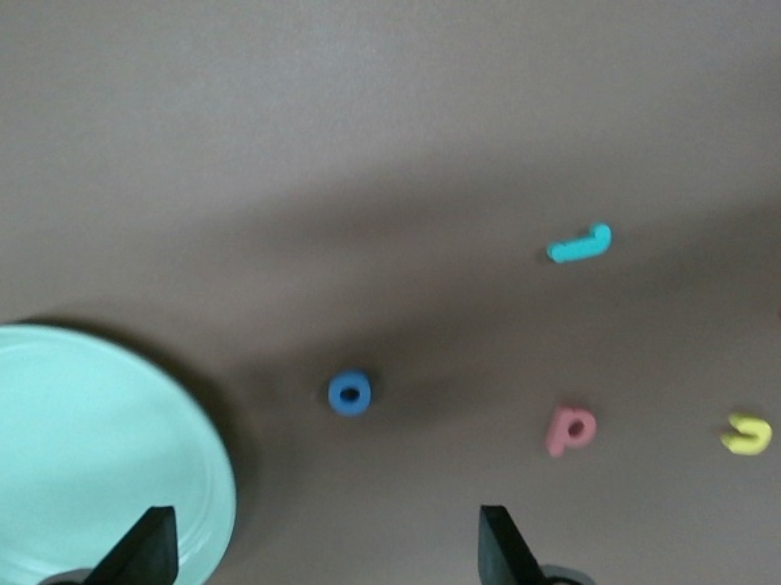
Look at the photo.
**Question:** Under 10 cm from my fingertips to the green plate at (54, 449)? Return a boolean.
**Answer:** false

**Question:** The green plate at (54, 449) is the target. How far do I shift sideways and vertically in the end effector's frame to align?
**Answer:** left: 16.5 cm; down: 2.0 cm

